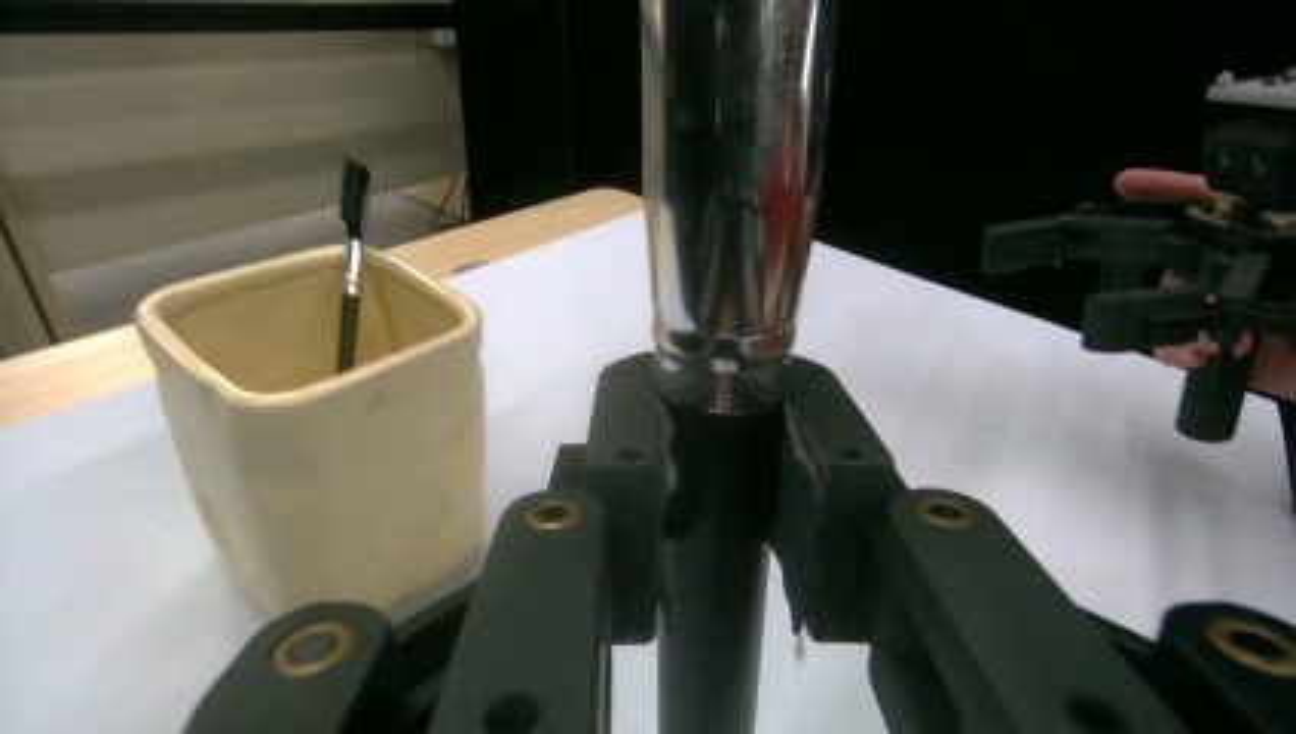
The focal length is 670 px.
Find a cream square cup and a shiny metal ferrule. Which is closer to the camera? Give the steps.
Cream square cup: at (331, 460), depth ≈ 18.3 cm
Shiny metal ferrule: at (750, 267), depth ≈ 7.3 cm
Compare the depths: 7.3 < 18.3
Closer: shiny metal ferrule
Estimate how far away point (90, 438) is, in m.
0.295
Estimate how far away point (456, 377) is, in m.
0.210
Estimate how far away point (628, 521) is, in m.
0.073
